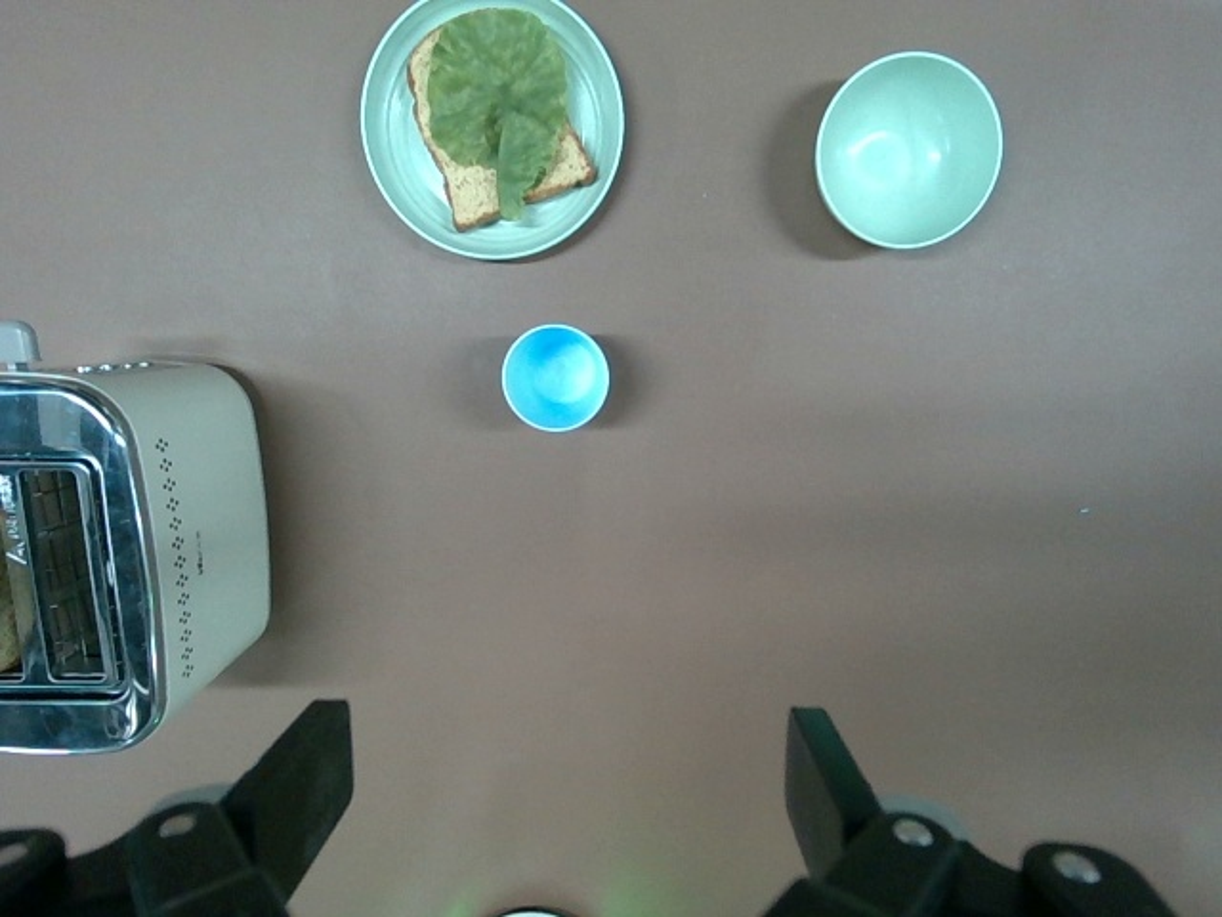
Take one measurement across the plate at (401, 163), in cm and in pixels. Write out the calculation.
Physical size ≈ 19.7 cm
Opposite edges: (361, 129), (623, 129)
Apparent size = 623 - 361 = 262 px
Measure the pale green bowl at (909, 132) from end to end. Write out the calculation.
Physical size ≈ 13.4 cm
Opposite edges: (844, 85), (974, 215)
Apparent size = sqrt((974 - 844)^2 + (215 - 85)^2) = 184 px
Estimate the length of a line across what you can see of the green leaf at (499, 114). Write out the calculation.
Physical size ≈ 9.9 cm
Opposite edges: (432, 114), (566, 114)
Apparent size = 566 - 432 = 134 px
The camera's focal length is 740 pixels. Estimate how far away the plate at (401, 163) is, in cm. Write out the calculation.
Depth = focal length * physical size / apparent size = 740 * 19.7 / 262 = 55.6 cm
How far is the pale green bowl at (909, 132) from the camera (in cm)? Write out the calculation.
Depth = focal length * physical size / apparent size = 740 * 13.4 / 184 = 53.9 cm
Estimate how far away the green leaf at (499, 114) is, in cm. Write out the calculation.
Depth = focal length * physical size / apparent size = 740 * 9.9 / 134 = 54.7 cm
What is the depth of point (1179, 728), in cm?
67.8
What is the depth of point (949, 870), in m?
0.097
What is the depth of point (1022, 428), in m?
0.624
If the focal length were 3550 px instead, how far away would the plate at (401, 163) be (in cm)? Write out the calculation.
Depth = focal length * physical size / apparent size = 3550 * 19.7 / 262 = 266.9 cm
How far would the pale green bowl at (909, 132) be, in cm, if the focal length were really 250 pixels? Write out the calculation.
Depth = focal length * physical size / apparent size = 250 * 13.4 / 184 = 18.2 cm
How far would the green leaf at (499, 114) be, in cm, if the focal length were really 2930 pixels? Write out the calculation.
Depth = focal length * physical size / apparent size = 2930 * 9.9 / 134 = 216.5 cm
